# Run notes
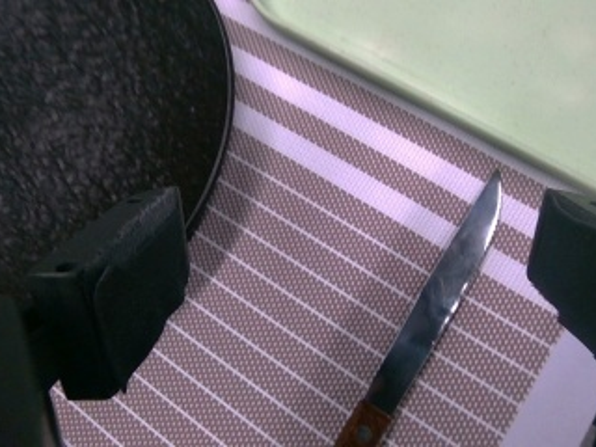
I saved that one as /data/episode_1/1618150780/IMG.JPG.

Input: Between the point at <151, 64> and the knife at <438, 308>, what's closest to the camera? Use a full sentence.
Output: Comparing the point at <151, 64> with the knife at <438, 308>, the nearer to the camera is the knife at <438, 308>.
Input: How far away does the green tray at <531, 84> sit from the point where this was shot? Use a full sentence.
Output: From where the picture was taken, the green tray at <531, 84> is about 166 millimeters away.
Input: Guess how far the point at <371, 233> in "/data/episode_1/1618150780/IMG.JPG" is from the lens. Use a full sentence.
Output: The point at <371, 233> in "/data/episode_1/1618150780/IMG.JPG" has a depth from the camera of 170 millimeters.
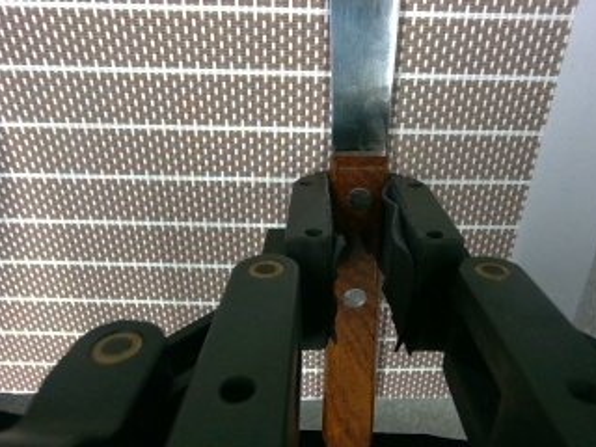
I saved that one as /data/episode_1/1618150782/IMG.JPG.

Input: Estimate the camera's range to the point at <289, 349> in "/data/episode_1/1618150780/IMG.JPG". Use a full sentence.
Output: Looking through the camera, the point at <289, 349> in "/data/episode_1/1618150780/IMG.JPG" is about 167 millimeters away.
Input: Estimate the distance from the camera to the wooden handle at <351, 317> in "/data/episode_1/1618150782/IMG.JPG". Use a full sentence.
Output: The wooden handle at <351, 317> in "/data/episode_1/1618150782/IMG.JPG" lies at roughly 106 millimeters from the camera.
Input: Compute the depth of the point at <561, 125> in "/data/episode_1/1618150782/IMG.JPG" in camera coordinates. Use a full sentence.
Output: The point at <561, 125> in "/data/episode_1/1618150782/IMG.JPG" appears at a camera distance of 94 millimeters.
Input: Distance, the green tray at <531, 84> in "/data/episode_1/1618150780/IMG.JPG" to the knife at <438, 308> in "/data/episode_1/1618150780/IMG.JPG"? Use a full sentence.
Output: The knife at <438, 308> in "/data/episode_1/1618150780/IMG.JPG" lies at a distance from the green tray at <531, 84> in "/data/episode_1/1618150780/IMG.JPG" of about 105 millimeters.
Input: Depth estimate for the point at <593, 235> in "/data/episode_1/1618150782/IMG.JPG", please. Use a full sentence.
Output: The point at <593, 235> in "/data/episode_1/1618150782/IMG.JPG" is at a depth of 106 millimeters.
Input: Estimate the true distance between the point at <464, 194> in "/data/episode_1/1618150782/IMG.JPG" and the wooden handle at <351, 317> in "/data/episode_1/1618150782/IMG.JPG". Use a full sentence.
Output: As the crow flies, the point at <464, 194> in "/data/episode_1/1618150782/IMG.JPG" to the wooden handle at <351, 317> in "/data/episode_1/1618150782/IMG.JPG" is 44 millimeters.
